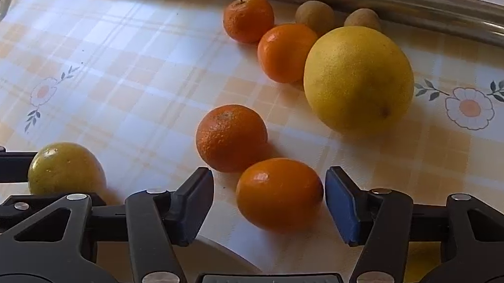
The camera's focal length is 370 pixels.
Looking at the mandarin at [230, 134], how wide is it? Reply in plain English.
Best guess: 3.7 cm.
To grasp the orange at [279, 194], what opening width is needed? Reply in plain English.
Just about 3.8 cm.
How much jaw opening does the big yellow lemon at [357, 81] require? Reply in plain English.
5.4 cm wide.
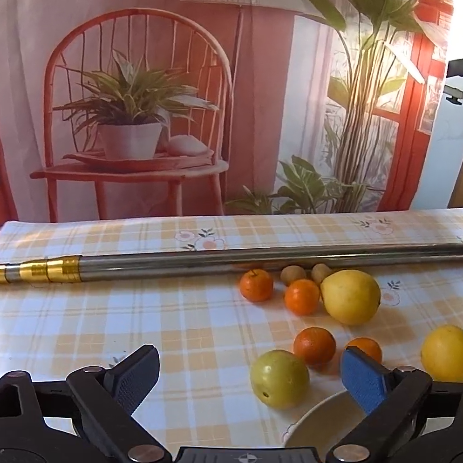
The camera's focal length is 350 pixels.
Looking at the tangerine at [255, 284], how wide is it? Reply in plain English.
Best guess: 3.5 cm.
